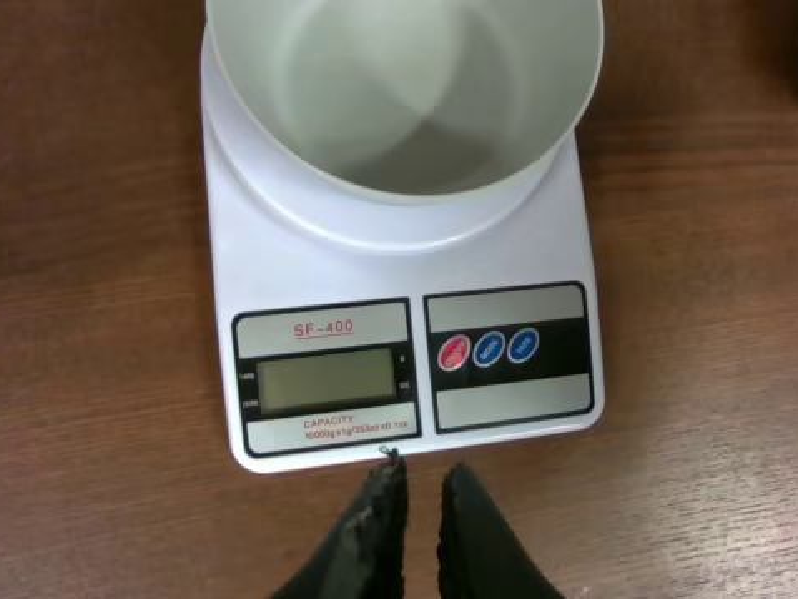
Q: With the wrist camera held in place, toward which side should the blue MODE button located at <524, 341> be moved to centre it horizontally in the image?
A: left
Q: In camera terms, the target is the scale located at <409, 323>: what left/right, up/down and forward/back move should the blue MODE button located at <524, 341> make to get there? Use cm. Use signs: + is left and down and forward.
A: (+4.7, -0.8, -0.7)
